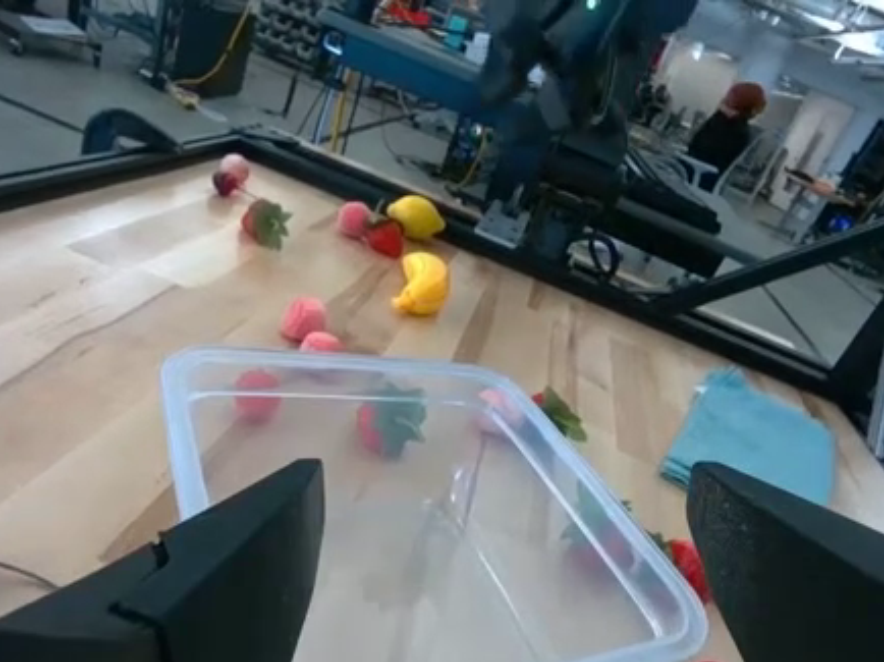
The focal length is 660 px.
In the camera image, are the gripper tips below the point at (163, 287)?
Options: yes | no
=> yes
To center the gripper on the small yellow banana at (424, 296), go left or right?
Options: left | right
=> left
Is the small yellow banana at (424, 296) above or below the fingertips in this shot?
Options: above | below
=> above
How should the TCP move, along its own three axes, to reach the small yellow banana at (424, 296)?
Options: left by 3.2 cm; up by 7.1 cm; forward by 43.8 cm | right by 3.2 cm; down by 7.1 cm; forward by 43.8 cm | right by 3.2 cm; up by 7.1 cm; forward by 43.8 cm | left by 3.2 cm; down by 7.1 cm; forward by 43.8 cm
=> left by 3.2 cm; down by 7.1 cm; forward by 43.8 cm
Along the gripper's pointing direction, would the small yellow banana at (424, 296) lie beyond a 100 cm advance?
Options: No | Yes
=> No
